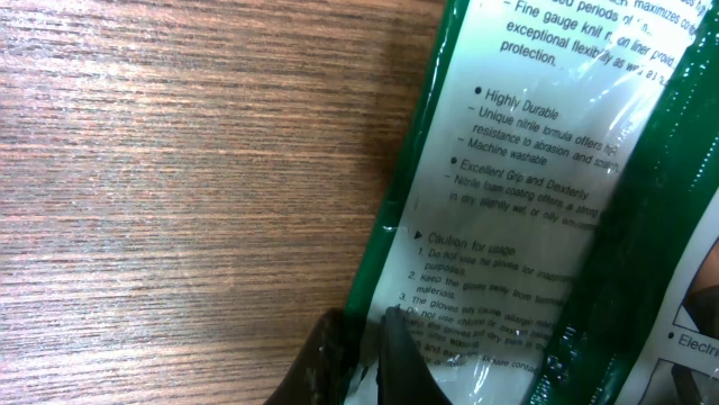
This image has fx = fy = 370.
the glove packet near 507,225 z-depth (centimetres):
9.5
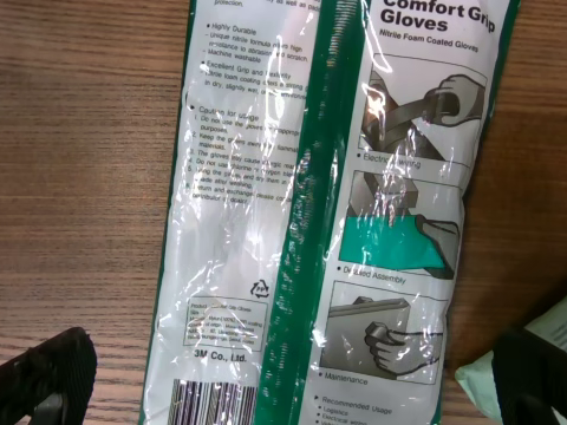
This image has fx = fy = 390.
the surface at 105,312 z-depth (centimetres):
18.0
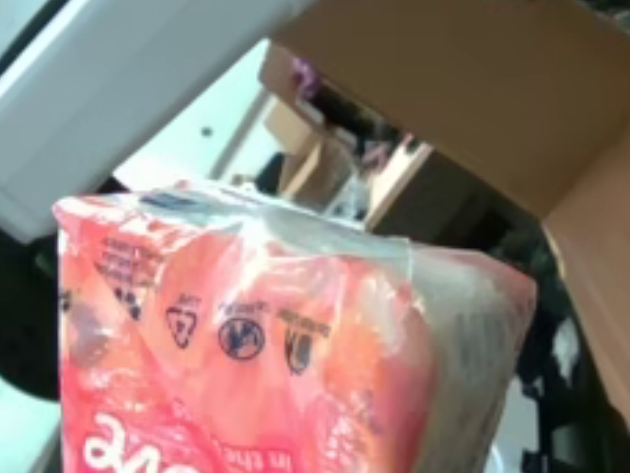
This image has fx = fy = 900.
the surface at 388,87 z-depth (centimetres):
92.1
